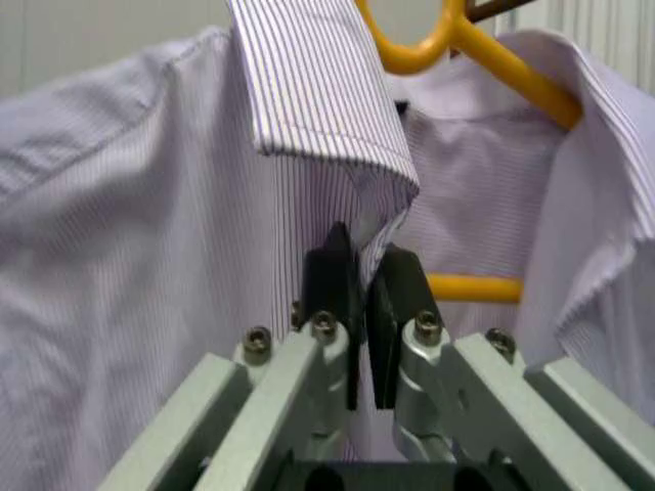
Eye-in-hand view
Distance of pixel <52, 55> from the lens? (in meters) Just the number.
0.416
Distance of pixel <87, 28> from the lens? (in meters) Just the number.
0.439
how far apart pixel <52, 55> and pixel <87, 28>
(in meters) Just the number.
0.052
